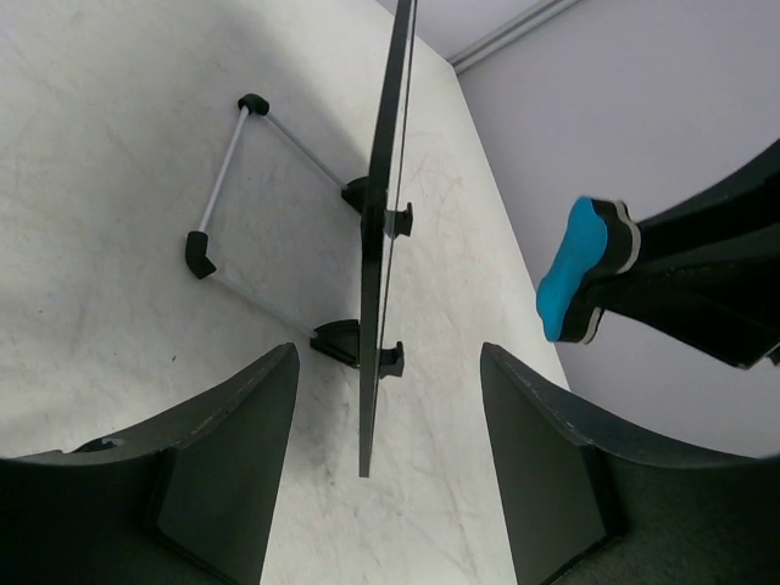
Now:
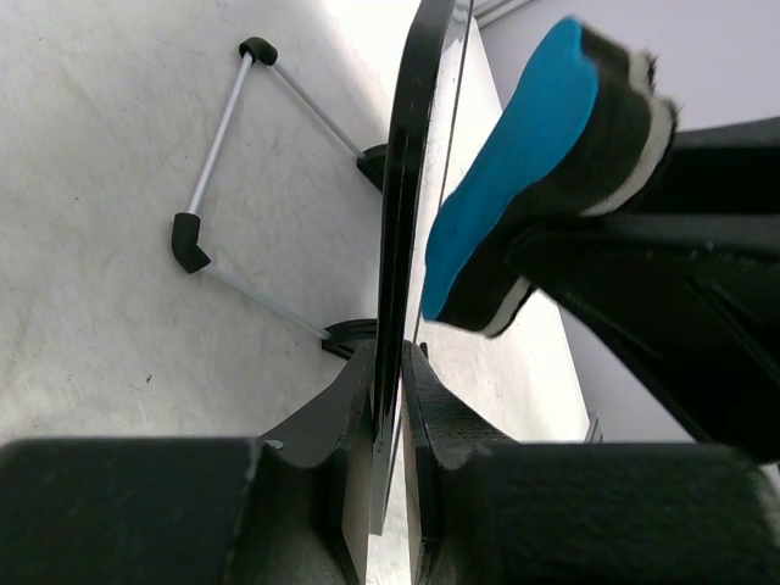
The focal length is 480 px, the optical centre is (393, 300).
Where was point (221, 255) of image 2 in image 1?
[228, 265]
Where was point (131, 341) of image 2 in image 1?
[159, 329]
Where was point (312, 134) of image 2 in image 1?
[302, 169]
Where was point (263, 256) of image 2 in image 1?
[263, 268]
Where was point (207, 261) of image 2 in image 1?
[214, 269]
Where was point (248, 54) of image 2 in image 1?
[245, 107]
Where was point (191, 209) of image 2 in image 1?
[201, 228]
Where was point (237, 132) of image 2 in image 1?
[239, 169]
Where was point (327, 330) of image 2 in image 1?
[316, 331]
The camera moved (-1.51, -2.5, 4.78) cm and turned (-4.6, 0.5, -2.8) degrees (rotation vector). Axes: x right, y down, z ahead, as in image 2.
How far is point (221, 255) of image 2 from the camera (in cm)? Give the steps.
Match in image 1: (228, 265)
Lens distortion: small
Corrected for the turn = (228, 265) rotated by (4.6, -0.5, 2.8) degrees = (225, 218)
Parallax in y = 218 - 255 = -37 px
Pixels from centre = 218 - 300 = -82 px
Depth = (focal length * move down - pixels from centre * move ahead) / parallax = (480 * (-2.5) - (-82) * 4.78) / (-37) = (-1200 - (-391.96)) / (-37) = -808.04 / (-37) = 21.8 cm
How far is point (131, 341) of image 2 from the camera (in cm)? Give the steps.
Match in image 1: (159, 329)
Lens distortion: small
Corrected for the turn = (159, 329) rotated by (4.6, -0.5, 2.8) degrees = (154, 279)
Parallax in y = 279 - 341 = -62 px
Pixels from centre = 279 - 300 = -21 px
Depth = (focal length * move down - pixels from centre * move ahead) / parallax = (480 * (-2.5) - (-21) * 4.78) / (-62) = (-1200 - (-100.38)) / (-62) = -1099.62 / (-62) = 17.7 cm
